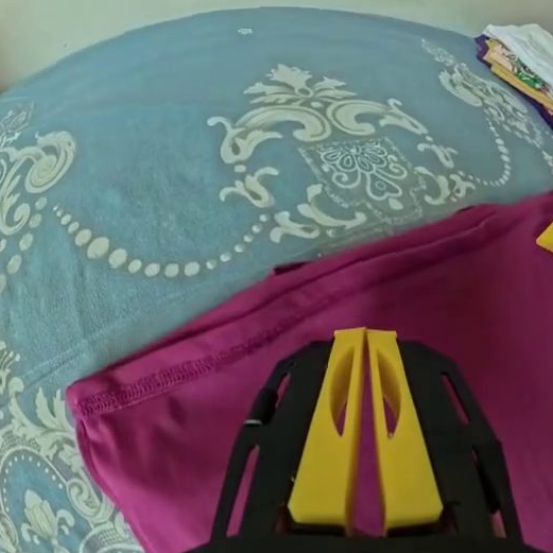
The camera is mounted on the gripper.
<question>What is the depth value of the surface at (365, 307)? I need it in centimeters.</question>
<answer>roughly 28.4 cm</answer>
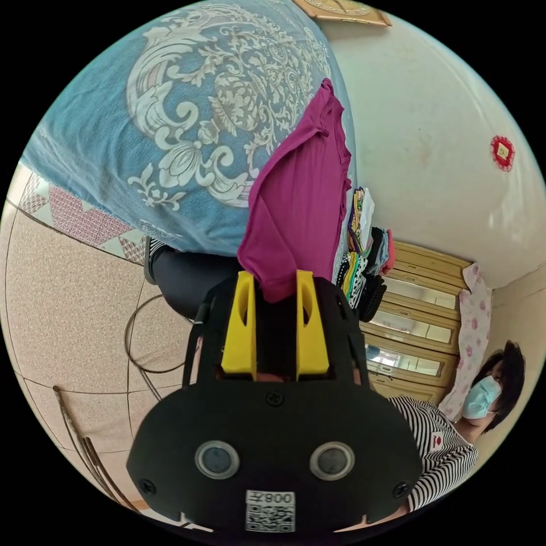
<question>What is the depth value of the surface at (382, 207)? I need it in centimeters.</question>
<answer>roughly 161.8 cm</answer>
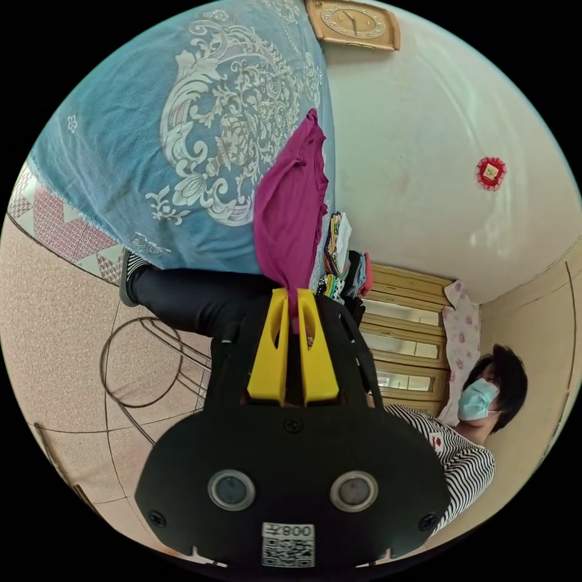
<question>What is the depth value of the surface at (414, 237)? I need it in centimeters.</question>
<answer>roughly 176.7 cm</answer>
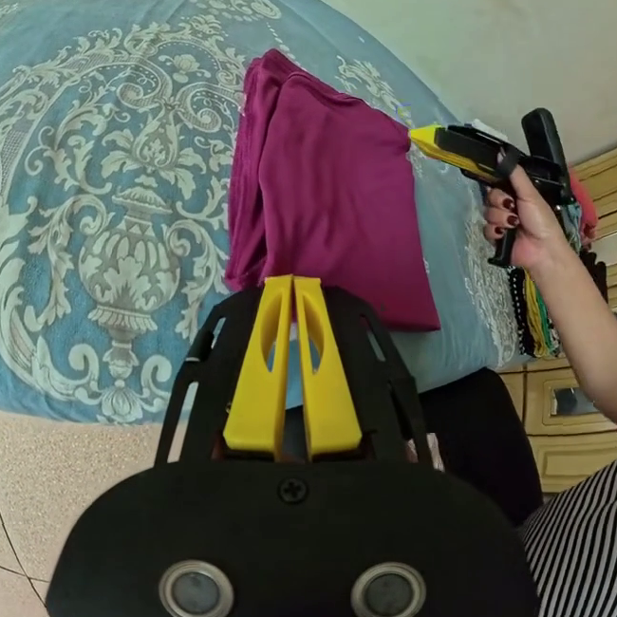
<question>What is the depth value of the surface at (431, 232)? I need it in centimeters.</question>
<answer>roughly 57.9 cm</answer>
